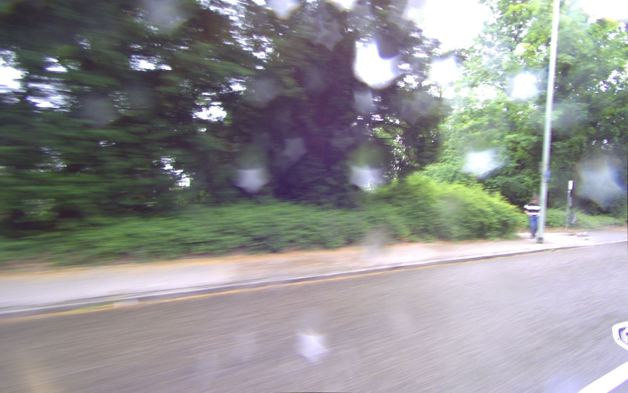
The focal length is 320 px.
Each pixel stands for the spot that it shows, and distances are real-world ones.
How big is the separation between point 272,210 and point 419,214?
5.38m

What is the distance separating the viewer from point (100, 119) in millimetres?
6157

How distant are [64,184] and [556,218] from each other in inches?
845

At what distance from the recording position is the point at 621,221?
2052 centimetres

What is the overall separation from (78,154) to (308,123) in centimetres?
546

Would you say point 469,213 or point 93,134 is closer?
point 93,134

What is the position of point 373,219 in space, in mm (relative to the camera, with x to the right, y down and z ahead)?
(1806, 631, 10188)

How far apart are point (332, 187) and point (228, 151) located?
5.27 m

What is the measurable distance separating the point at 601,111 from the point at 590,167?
5.58 m

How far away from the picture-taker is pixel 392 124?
10262 millimetres

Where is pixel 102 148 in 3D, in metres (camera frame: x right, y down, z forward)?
(-4.13, -0.92, 6.21)

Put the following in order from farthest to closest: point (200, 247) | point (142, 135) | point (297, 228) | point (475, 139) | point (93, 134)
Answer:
point (475, 139)
point (297, 228)
point (200, 247)
point (142, 135)
point (93, 134)

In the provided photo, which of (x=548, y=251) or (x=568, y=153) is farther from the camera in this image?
(x=568, y=153)

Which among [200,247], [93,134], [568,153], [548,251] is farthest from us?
[568,153]

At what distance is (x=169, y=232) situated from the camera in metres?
7.09

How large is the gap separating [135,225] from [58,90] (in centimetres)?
274

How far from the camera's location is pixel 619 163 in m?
20.2

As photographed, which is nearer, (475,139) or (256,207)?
(256,207)

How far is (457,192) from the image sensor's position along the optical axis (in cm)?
1206

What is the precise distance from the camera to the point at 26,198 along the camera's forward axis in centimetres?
588

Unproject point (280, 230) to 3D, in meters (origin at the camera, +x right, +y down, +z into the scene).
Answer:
(-0.93, 0.79, 8.34)

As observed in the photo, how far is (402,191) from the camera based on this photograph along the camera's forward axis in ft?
42.7

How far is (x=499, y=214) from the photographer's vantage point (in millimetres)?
12719
